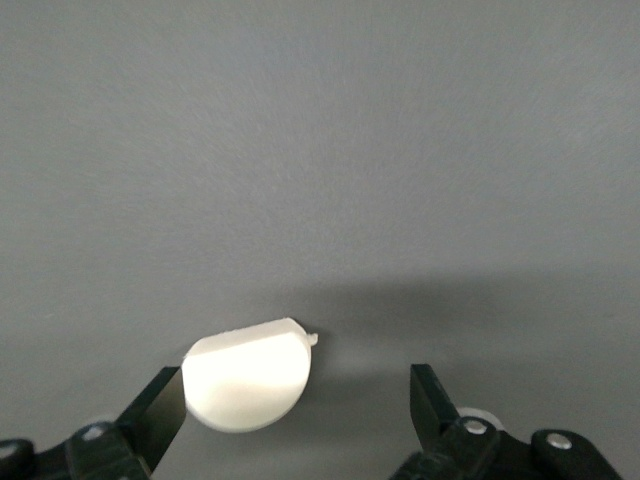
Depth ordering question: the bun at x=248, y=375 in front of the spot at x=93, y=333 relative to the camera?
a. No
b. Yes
b
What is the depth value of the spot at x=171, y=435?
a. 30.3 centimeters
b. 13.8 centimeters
b
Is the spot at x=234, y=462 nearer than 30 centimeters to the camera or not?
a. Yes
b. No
a
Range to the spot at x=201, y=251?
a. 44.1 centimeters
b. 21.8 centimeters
b
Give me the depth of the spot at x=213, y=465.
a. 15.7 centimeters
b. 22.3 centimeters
b
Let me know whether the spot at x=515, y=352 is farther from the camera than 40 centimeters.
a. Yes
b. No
b
